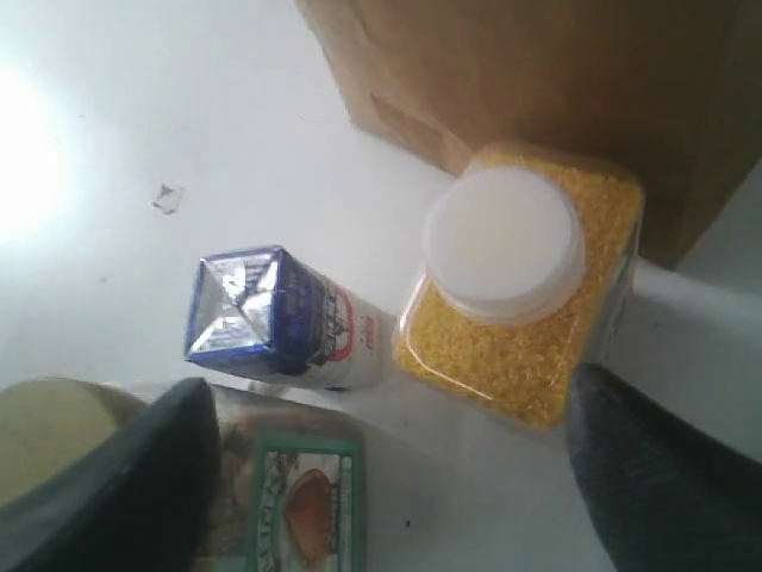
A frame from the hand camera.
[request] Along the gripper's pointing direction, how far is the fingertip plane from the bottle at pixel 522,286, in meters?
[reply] 0.037 meters
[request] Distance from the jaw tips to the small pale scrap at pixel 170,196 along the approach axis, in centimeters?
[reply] 29.7 centimeters
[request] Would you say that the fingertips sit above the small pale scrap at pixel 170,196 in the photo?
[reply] no
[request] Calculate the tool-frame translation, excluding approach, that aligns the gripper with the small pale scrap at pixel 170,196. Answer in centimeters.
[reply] left 14.2 centimeters, down 2.7 centimeters
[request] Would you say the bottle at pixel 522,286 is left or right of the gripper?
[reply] right
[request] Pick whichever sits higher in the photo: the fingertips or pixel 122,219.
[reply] pixel 122,219
